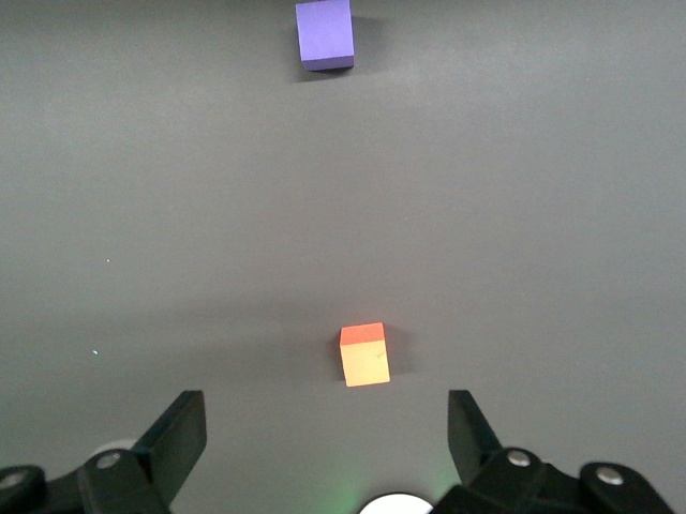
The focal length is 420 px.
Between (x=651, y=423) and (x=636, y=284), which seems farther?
(x=651, y=423)

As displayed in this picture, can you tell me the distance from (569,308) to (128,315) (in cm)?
64.7

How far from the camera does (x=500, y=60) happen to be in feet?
1.698

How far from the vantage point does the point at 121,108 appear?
1.787 ft

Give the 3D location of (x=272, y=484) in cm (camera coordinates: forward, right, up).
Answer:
(67.9, -12.0, -37.3)

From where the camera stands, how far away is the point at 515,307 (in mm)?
594

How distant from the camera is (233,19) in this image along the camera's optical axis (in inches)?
20.28

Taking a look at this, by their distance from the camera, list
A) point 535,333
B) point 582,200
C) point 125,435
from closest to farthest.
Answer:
point 582,200, point 535,333, point 125,435

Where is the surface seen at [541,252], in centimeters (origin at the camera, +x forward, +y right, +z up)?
(57.4, 27.2, 0.9)

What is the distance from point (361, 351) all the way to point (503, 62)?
0.413m

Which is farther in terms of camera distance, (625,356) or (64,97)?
(625,356)

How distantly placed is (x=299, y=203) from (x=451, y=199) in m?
0.207

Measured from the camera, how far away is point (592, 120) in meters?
0.531

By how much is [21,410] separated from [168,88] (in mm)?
562

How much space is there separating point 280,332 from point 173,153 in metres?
0.291

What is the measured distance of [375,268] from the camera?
586 millimetres

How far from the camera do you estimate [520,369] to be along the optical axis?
0.618m

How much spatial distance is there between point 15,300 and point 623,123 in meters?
0.889

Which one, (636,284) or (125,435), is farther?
(125,435)

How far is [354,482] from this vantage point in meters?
0.673

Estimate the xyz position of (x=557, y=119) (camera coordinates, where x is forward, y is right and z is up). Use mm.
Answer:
(532, 274, 180)

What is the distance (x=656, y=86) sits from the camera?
20.42 inches

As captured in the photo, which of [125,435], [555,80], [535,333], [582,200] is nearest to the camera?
[555,80]
